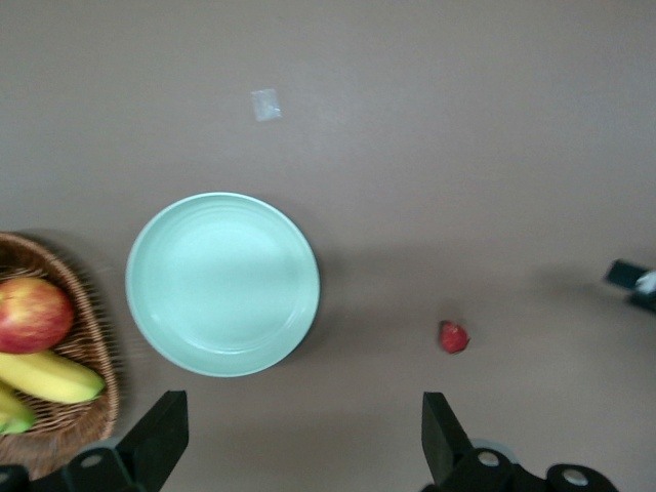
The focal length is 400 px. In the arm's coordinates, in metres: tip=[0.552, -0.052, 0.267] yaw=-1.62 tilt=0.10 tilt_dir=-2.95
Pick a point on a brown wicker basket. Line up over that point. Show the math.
Brown wicker basket: pixel (65, 427)
Spot straight below the gripper: (315, 265)
Gap right in the image ≈ -0.286 m
Gap up in the image ≈ -0.180 m
Image right, in the arm's axes = (cos(yaw), sin(yaw)) = (cos(-1.62), sin(-1.62)) = (-0.049, -0.999)
Image up, in the arm's axes = (-sin(yaw), cos(yaw)) = (0.999, -0.049)
Move = gap right × image right + gap up × image up = -0.286 × (-0.049, -0.999) + (-0.180) × (0.999, -0.049) = (-0.166, 0.295) m
New position = tip + move = (0.552, -0.052) + (-0.166, 0.295) = (0.386, 0.243) m
Distance to move = √((-0.166)² + 0.295²) = 0.338 m
Lined up already (within 0.02 m)? 0.338 ≥ 0.02, so no
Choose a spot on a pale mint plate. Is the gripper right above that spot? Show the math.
Pale mint plate: pixel (221, 276)
Spot straight below the gripper: (315, 265)
Gap right in the image ≈ -0.100 m
Gap up in the image ≈ -0.013 m
Image right, in the arm's axes = (cos(yaw), sin(yaw)) = (cos(-1.62), sin(-1.62)) = (-0.049, -0.999)
Image up, in the arm's axes = (-sin(yaw), cos(yaw)) = (0.999, -0.049)
Move = gap right × image right + gap up × image up = -0.100 × (-0.049, -0.999) + (-0.013) × (0.999, -0.049) = (-0.008, 0.101) m
New position = tip + move = (0.552, -0.052) + (-0.008, 0.101) = (0.544, 0.049) m
Distance to move = √((-0.008)² + 0.101²) = 0.101 m
Lined up (within 0.02 m)? 0.101 ≥ 0.02, so no
